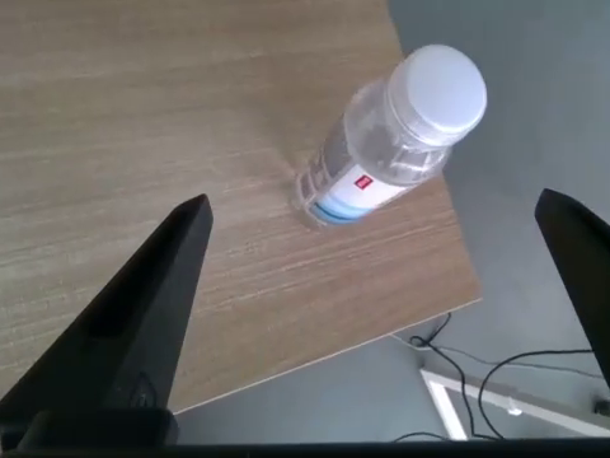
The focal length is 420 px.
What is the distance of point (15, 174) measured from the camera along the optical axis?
0.945ft

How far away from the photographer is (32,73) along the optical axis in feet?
0.990

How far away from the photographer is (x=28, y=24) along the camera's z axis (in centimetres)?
30.7

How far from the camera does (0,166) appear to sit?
28.7 cm

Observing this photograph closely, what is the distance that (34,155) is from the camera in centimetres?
29.3

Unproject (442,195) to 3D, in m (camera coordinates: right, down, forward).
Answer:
(0.126, -0.031, 0.370)

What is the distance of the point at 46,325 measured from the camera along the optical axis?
0.277m

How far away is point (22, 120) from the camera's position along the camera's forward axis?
29.5 cm

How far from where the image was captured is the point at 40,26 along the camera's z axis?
0.308 m

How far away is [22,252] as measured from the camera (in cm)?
28.1
